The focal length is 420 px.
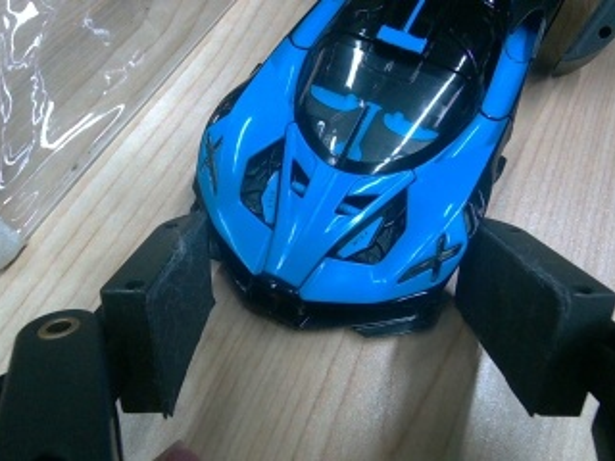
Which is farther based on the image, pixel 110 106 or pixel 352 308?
pixel 110 106

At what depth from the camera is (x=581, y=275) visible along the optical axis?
0.066 m

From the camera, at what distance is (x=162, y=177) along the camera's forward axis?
11.9cm

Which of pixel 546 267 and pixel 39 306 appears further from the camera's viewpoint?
pixel 39 306

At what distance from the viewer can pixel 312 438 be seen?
0.091 m

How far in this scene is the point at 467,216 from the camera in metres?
0.085

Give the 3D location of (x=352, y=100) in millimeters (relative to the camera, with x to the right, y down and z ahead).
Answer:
(10, -28, 90)

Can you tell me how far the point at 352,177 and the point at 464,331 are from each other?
4.9cm

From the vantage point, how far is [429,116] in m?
0.088

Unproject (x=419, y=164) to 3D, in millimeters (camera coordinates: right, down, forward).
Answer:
(23, -14, 86)

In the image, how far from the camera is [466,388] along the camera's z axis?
96 millimetres

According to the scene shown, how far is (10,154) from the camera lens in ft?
0.398

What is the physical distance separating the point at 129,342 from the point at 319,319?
4.3 centimetres

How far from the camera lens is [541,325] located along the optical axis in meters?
0.067

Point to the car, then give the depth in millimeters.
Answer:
(352, 145), 87 millimeters

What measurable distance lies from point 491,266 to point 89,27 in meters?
0.154

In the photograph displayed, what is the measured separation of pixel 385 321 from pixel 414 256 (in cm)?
2.0

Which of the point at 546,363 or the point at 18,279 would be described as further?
the point at 18,279
